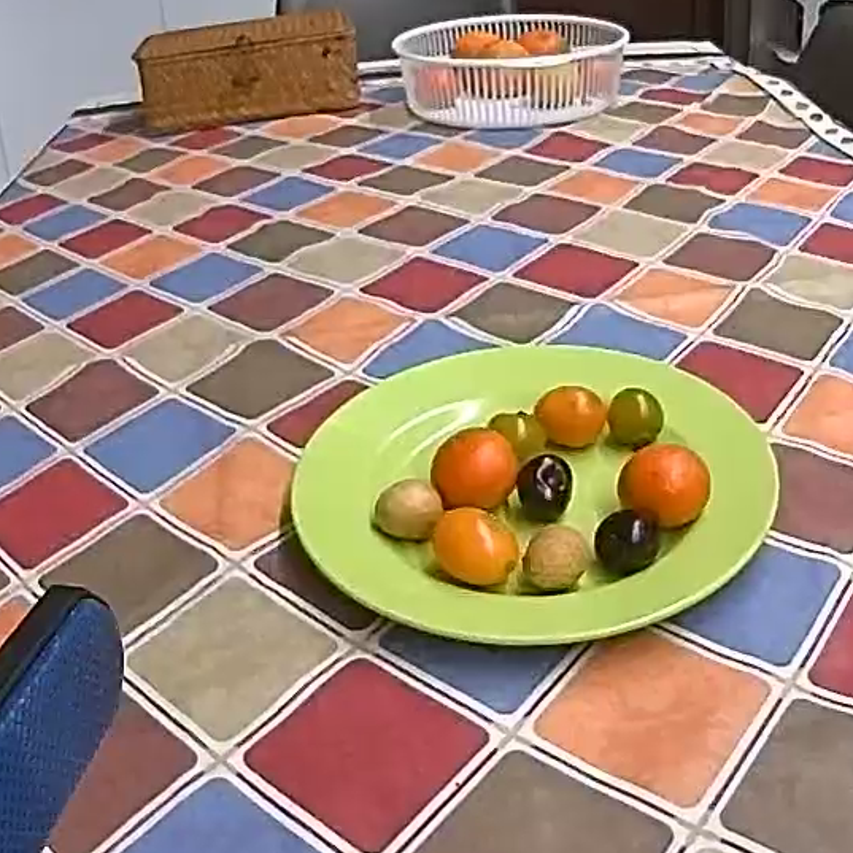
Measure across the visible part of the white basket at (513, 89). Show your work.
Real size ~ 23.5 cm
Edges: (401, 71), (621, 71)
Apparent size = 621 - 401 = 220 px
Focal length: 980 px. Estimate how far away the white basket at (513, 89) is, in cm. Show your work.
Distance = focal length * real size / apparent size = 980 * 23.5 / 220 = 104.7 cm
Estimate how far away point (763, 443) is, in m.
0.450
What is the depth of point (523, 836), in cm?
29.0
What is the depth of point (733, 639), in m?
0.367
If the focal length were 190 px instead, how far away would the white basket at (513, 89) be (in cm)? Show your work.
Distance = focal length * real size / apparent size = 190 * 23.5 / 220 = 20.3 cm
